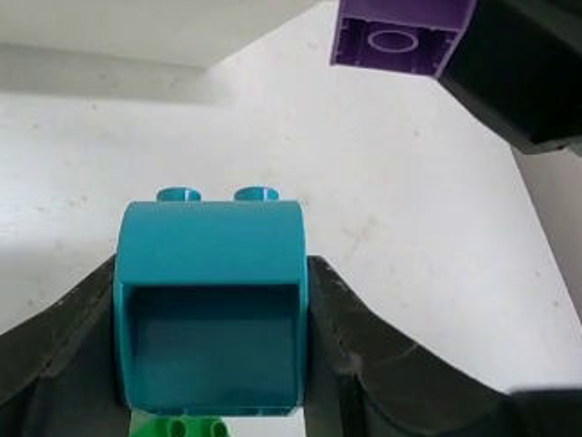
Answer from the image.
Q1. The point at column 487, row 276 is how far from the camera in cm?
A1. 57.6

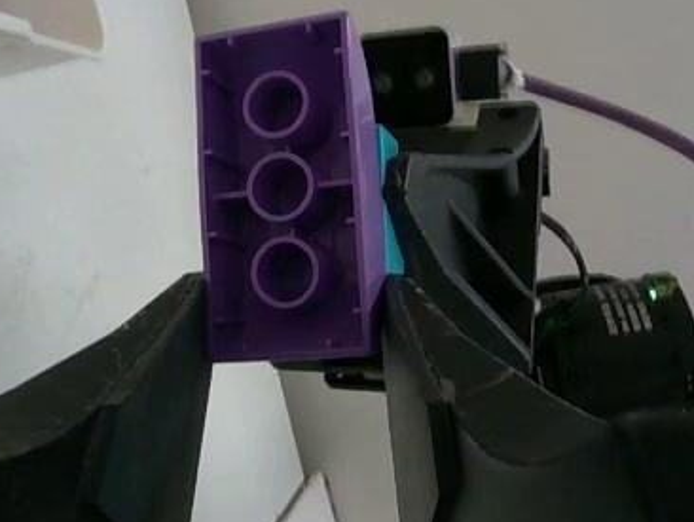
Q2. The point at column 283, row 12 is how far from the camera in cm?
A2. 75.3

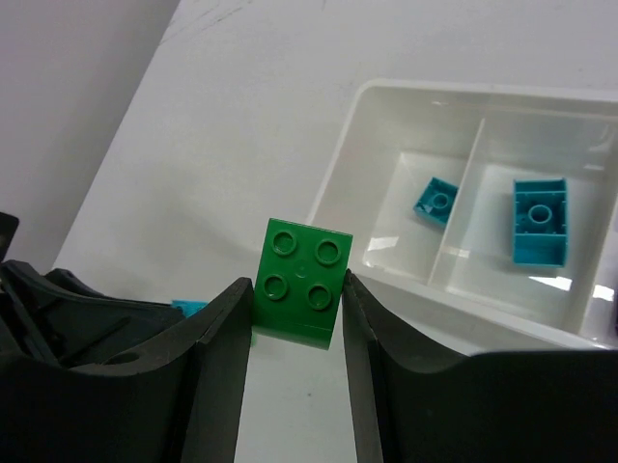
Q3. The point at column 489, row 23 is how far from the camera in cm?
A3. 35.9

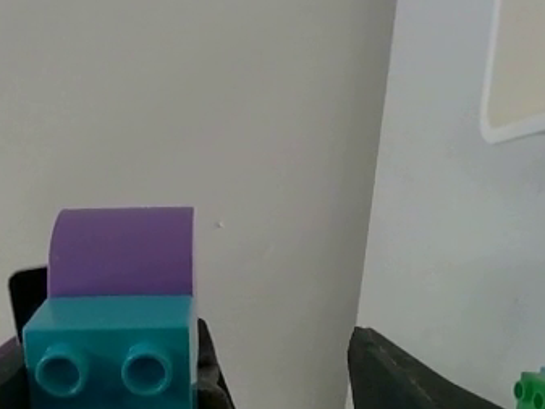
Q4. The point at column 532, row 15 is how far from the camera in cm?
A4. 27.2

